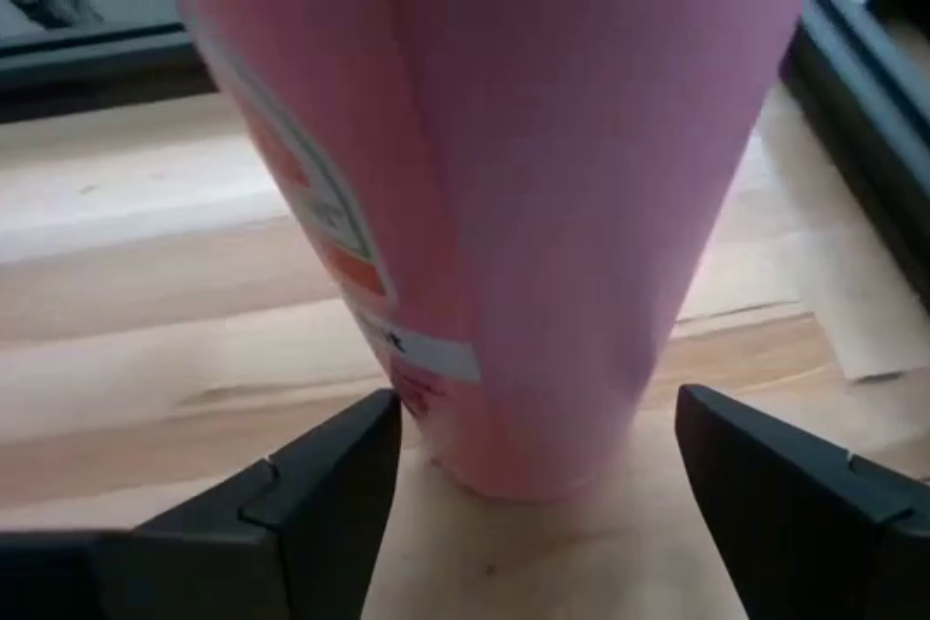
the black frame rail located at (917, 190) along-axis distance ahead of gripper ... 0.049m.
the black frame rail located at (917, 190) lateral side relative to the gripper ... Right.
